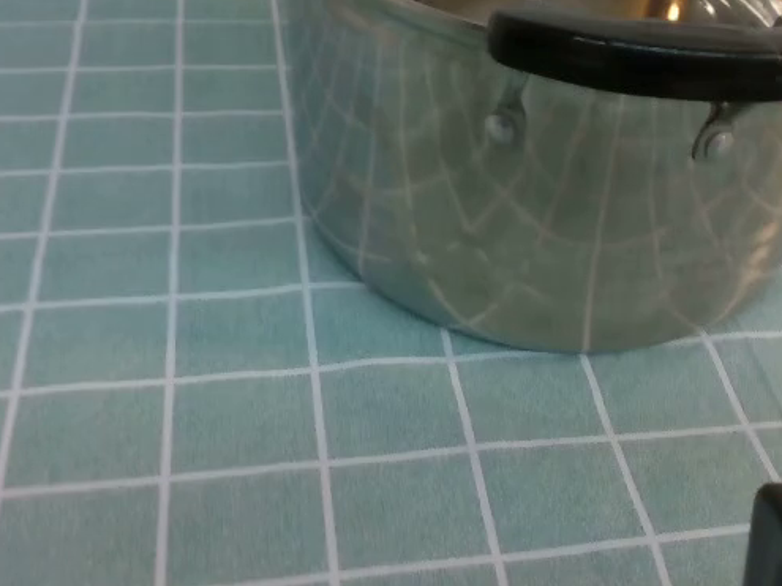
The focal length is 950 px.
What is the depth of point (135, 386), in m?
0.253
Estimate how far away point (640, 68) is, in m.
0.161
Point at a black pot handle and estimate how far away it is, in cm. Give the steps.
Pixel: (640, 57)
Endpoints: (674, 99), (680, 23)
Size in the image = √((680 − 674)² + (99 − 23)²) = 76 px
True size ≈ 1.3 cm
Distance from the camera = focal length × true size ÷ size in the image = 950 × 1.3 ÷ 76 = 16.2 cm
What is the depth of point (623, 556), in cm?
22.8
